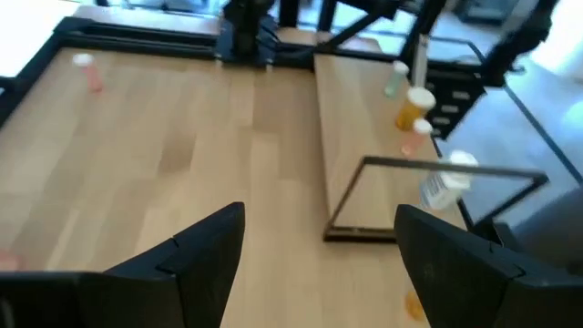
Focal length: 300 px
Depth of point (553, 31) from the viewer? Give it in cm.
Maybe 61.1cm.
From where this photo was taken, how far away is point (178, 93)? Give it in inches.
I'd estimate 22.0in.
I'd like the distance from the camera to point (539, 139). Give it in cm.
It's about 201.0cm away.
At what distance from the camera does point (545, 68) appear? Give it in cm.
271.6cm, roughly.
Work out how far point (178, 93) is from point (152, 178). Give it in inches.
They're about 7.7in apart.
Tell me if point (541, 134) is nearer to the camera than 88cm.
No
